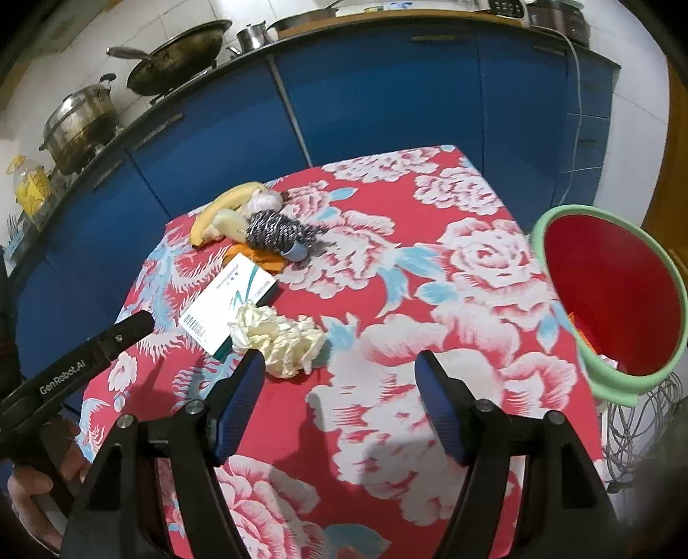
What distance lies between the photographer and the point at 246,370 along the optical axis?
9.8 centimetres

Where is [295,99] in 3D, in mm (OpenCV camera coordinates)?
(-96, -376, 433)

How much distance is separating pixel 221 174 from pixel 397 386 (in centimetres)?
56.9

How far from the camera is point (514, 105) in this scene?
0.47m

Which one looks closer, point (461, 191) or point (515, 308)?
point (515, 308)

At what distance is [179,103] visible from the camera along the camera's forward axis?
0.37m

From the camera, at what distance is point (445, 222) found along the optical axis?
9.62 inches

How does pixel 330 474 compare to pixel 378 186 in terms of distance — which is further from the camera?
pixel 378 186

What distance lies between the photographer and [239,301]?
215 mm

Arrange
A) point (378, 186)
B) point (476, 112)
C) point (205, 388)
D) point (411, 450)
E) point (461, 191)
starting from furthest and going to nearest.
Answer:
point (476, 112)
point (378, 186)
point (461, 191)
point (205, 388)
point (411, 450)

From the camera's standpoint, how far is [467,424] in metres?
0.07

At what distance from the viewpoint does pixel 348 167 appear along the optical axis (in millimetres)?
378

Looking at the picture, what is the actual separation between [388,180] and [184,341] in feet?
1.01

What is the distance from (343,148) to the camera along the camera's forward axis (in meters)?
0.53

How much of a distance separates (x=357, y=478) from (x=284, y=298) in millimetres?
161

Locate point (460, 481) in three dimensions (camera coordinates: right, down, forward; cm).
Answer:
(6.7, 11.2, 10.8)

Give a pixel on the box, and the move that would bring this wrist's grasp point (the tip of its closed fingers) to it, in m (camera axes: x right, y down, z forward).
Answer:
[228,305], offset (-0.099, -0.019, 0.082)

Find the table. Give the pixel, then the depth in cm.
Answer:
(452, 258), 21.4 cm

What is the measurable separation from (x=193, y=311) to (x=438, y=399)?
8.05 inches
